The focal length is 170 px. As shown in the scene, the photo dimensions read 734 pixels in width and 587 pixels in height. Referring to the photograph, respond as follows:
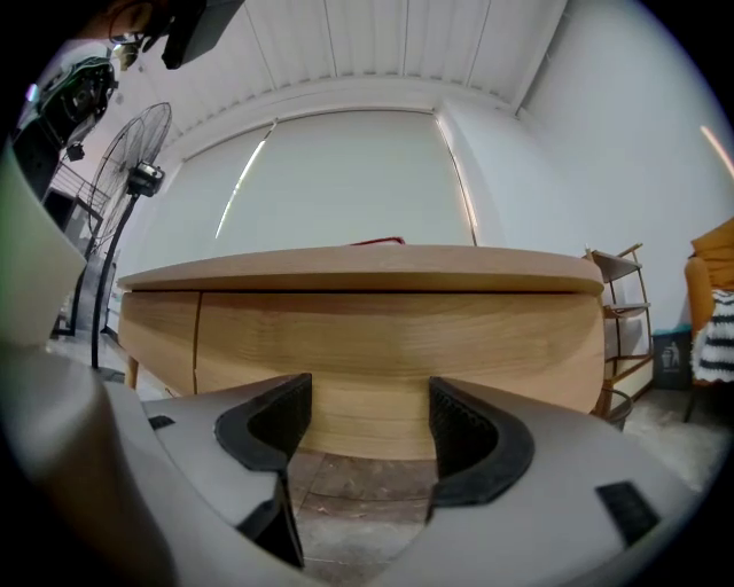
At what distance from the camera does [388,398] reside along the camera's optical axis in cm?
10.6

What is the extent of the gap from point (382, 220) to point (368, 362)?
956mm

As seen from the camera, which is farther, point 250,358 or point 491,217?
point 491,217

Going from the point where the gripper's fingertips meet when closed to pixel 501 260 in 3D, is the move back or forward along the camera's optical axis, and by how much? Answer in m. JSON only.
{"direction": "back", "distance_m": 0.018}

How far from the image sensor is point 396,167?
1061 mm

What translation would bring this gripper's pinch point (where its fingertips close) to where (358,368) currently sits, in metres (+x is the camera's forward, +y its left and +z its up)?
(0.009, 0.002, -0.001)

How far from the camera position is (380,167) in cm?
106.2

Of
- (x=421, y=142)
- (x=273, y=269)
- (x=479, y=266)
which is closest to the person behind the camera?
(x=479, y=266)

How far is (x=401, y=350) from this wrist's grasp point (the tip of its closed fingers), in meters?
0.031

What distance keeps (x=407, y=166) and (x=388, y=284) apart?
1333 millimetres

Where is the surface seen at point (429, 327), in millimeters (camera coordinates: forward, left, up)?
(109, -38, -24)

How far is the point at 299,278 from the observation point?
95 mm

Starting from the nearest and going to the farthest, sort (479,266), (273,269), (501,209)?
(479,266)
(273,269)
(501,209)

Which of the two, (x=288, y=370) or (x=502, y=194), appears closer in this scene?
(x=288, y=370)

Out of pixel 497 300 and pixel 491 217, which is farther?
pixel 491 217

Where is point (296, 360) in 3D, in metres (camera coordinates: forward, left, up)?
(0.110, 0.051, -0.048)

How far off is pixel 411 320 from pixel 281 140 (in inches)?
78.81

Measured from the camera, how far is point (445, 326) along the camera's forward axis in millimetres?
108

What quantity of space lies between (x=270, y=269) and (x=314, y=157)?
1475 mm

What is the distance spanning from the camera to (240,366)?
10.2 centimetres

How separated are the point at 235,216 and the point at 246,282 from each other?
1.375m

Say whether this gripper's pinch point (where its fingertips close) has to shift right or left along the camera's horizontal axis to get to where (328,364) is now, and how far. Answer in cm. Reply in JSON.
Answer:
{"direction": "left", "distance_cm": 2.3}

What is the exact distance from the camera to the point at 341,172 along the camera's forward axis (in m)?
1.057

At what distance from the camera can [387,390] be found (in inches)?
4.13

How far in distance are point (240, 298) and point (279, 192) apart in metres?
1.281

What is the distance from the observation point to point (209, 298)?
0.113 meters

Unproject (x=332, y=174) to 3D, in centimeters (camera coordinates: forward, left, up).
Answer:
(105.3, 26.8, 80.7)
